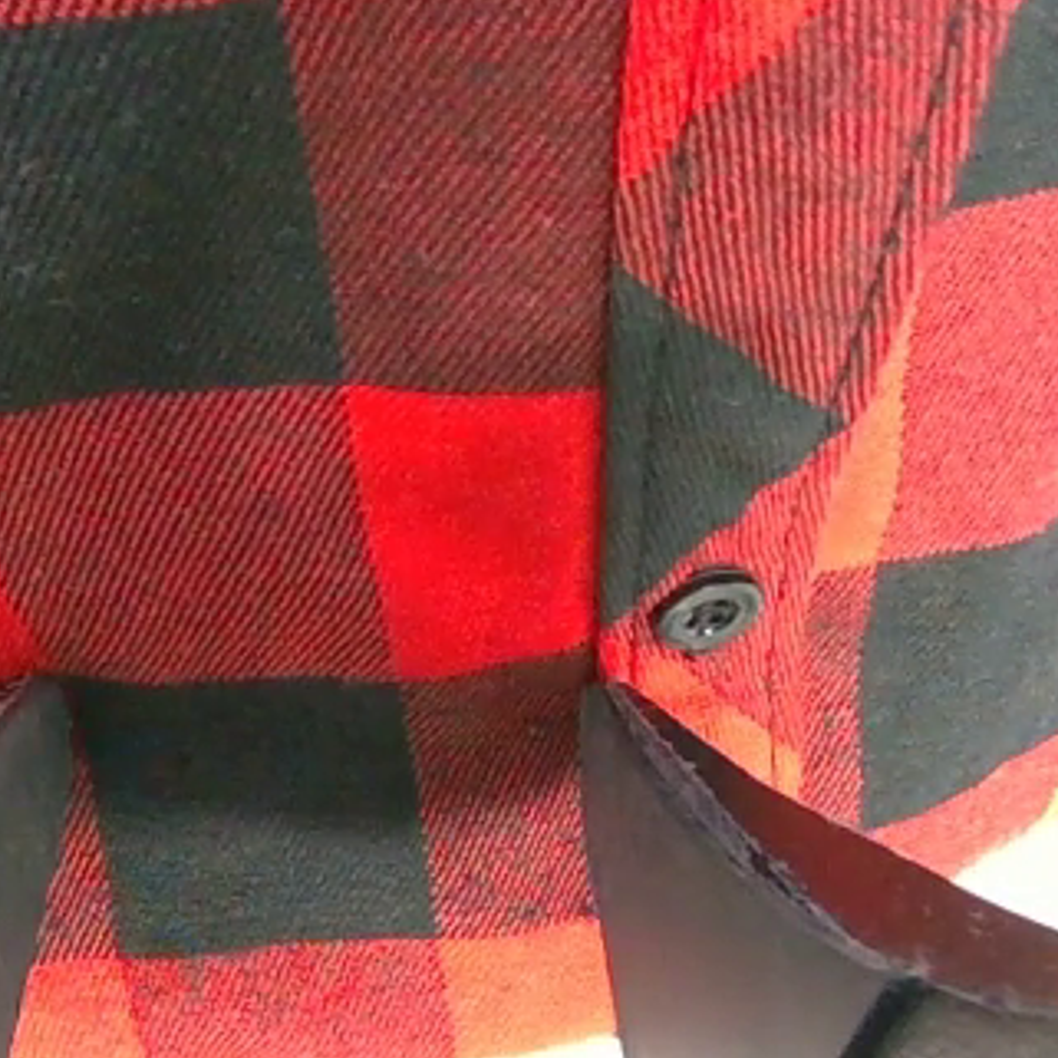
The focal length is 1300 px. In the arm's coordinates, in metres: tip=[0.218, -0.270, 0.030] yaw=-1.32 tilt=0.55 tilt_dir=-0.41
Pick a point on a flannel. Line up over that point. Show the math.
Flannel: pixel (219, 238)
Going straight down, the gripper lands at: (325, 707)
Offset right in the picture ≈ -0.011 m
Offset up in the picture ≈ 0.057 m
Picture right, in the arm's axes = (cos(yaw), sin(yaw)) = (cos(-1.32), sin(-1.32)) = (0.248, -0.969)
Picture up, in the arm's axes = (-sin(yaw), cos(yaw)) = (0.969, 0.248)
Move = offset right × picture right + offset up × picture up = -0.011 × (0.248, -0.969) + 0.057 × (0.969, 0.248) = (0.053, 0.025) m
Target = tip + move = (0.218, -0.270) + (0.053, 0.025) = (0.271, -0.245) m
Length of the move = √(0.053² + 0.025²) = 0.059 m
Lined up before moving (within 0.02 m)? 0.059 ≥ 0.02, so no
